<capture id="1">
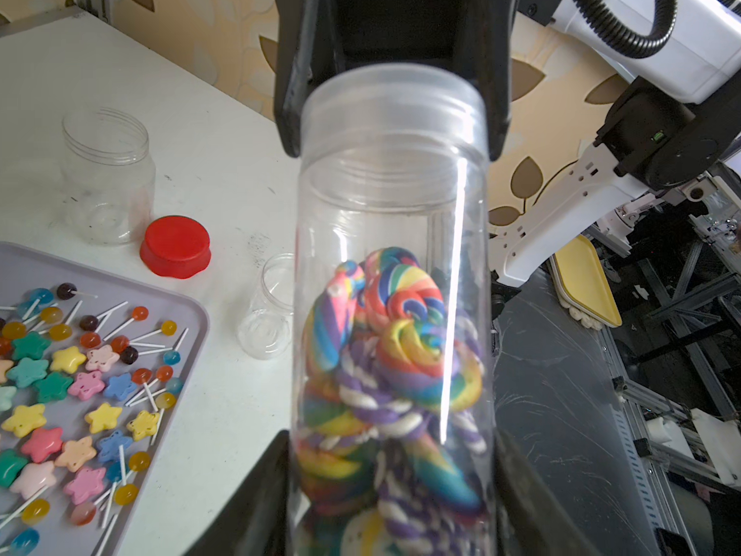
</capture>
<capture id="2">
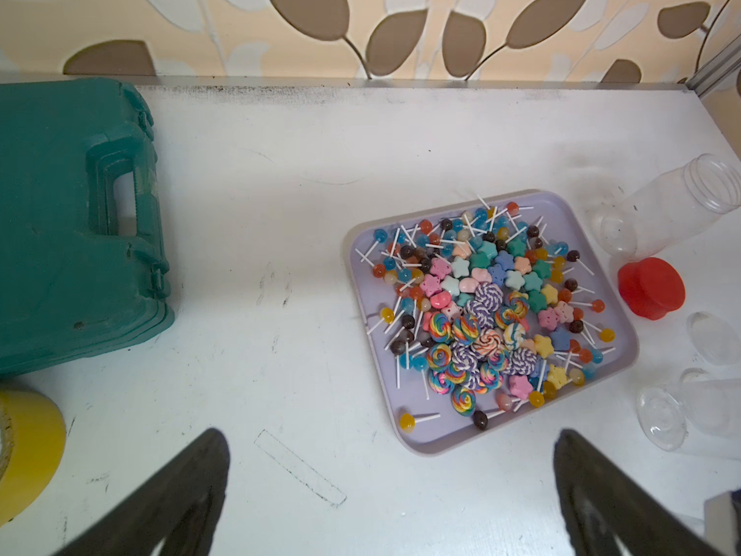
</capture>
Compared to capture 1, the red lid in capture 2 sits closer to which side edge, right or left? right
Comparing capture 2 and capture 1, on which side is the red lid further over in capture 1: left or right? left
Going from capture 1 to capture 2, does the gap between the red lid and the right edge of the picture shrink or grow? shrink
